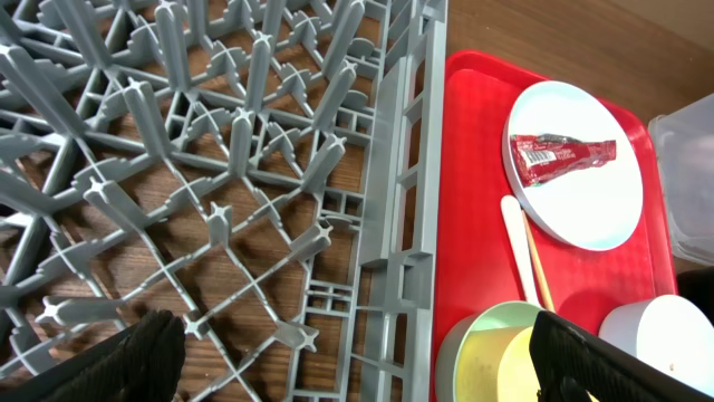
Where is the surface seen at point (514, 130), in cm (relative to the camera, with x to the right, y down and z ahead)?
(16.0, -7.3, 36.6)

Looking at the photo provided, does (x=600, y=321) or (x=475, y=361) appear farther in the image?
(x=600, y=321)

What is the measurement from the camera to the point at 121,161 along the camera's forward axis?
0.743 ft

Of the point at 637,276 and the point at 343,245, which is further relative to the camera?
the point at 637,276

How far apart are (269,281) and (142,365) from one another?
18.2cm

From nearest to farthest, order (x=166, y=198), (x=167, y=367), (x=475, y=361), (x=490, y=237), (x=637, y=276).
(x=167, y=367) → (x=475, y=361) → (x=166, y=198) → (x=490, y=237) → (x=637, y=276)

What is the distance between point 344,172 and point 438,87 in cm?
10.7

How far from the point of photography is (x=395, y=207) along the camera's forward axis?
0.24 meters

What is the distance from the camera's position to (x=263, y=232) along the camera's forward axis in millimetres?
267

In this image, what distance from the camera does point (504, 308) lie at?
267mm

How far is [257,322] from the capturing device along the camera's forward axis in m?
0.25

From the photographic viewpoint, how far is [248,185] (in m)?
0.26

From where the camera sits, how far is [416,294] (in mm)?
201

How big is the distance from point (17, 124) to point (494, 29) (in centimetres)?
44.3

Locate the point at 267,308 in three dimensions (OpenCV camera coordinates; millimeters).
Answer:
(-59, 70, 238)

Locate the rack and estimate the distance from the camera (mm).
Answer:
(224,168), 257 mm

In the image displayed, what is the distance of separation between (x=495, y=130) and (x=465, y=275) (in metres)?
0.16

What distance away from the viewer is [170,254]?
243 millimetres
